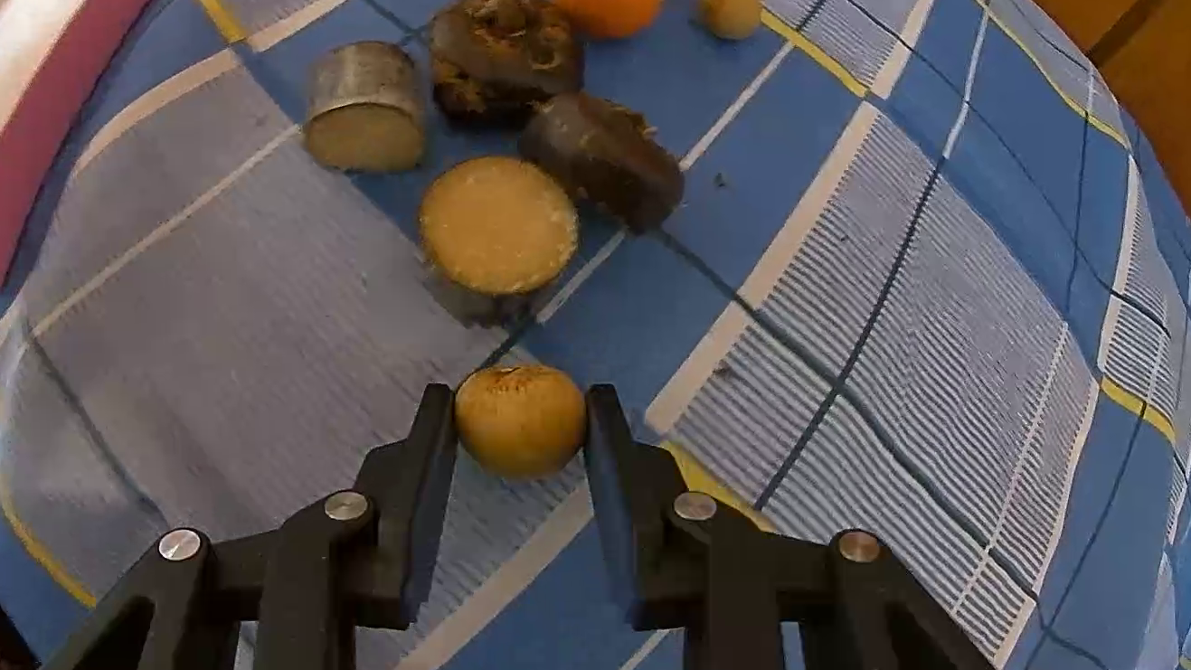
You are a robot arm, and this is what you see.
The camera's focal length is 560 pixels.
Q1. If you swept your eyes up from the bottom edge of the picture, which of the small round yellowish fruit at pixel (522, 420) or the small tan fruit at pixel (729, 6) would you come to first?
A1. the small round yellowish fruit

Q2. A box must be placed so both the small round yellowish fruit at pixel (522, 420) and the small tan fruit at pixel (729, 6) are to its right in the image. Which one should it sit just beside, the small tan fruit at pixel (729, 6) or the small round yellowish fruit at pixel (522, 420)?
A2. the small round yellowish fruit

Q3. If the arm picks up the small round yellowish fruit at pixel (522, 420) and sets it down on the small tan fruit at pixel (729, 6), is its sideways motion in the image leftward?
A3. no

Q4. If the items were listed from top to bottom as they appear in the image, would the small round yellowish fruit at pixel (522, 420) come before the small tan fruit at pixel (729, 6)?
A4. no

